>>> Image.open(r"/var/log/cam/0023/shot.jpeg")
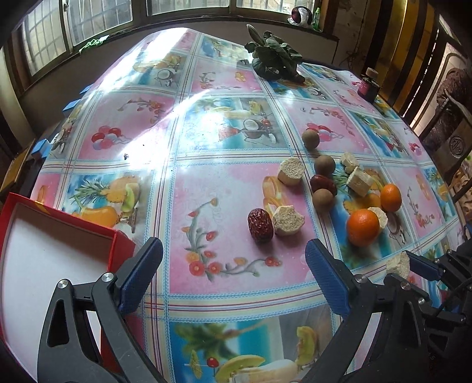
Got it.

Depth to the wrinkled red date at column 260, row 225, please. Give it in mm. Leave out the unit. 136
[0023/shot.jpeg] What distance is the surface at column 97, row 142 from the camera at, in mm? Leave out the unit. 189
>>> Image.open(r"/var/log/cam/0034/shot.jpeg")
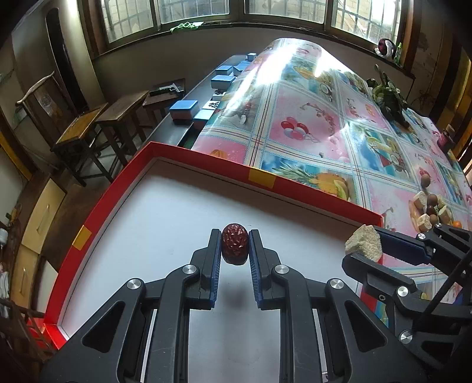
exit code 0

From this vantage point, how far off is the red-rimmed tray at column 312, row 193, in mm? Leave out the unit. 152
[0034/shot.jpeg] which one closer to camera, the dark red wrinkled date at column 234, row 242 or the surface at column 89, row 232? dark red wrinkled date at column 234, row 242
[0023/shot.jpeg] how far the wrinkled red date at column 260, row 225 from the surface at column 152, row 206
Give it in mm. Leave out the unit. 99
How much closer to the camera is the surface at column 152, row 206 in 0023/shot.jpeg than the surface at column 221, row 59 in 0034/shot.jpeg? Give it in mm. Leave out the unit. 857
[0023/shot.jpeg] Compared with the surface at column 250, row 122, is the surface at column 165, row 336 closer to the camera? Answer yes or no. Yes
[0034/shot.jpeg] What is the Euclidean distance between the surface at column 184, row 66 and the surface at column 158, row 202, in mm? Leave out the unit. 1347
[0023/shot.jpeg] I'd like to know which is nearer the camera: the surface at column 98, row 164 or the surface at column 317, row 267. surface at column 317, row 267
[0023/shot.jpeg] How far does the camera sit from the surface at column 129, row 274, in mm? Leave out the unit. 72
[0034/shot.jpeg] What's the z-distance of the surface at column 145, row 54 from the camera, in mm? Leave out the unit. 991
